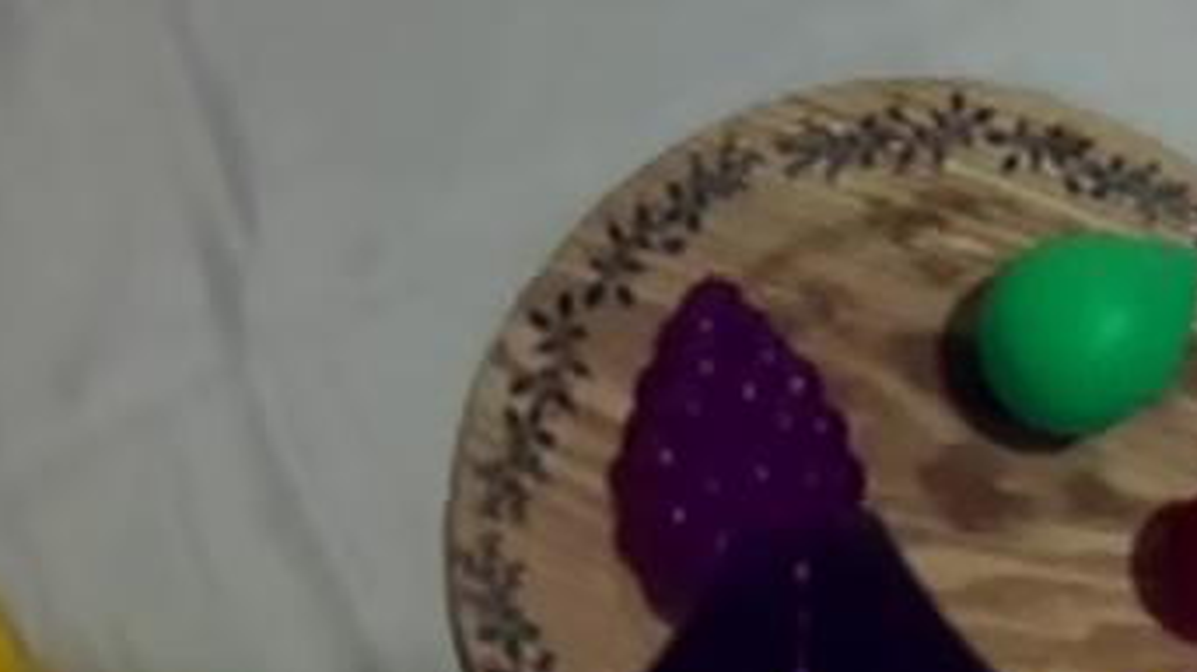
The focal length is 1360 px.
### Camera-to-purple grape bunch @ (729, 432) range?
43.7 cm

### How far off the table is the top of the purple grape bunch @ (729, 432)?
1.8 cm

